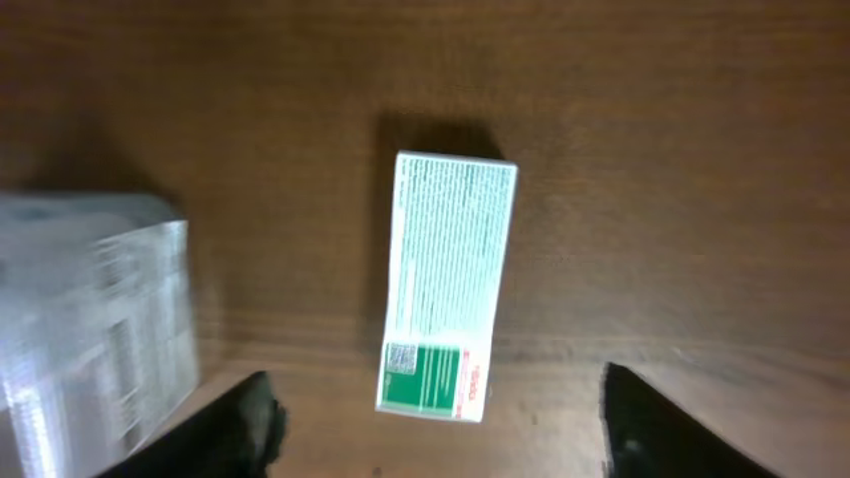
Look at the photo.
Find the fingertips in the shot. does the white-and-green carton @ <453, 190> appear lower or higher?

Higher

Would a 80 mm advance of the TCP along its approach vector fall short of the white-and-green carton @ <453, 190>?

Yep

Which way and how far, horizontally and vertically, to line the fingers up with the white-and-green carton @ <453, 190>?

13 mm right, 13 mm up

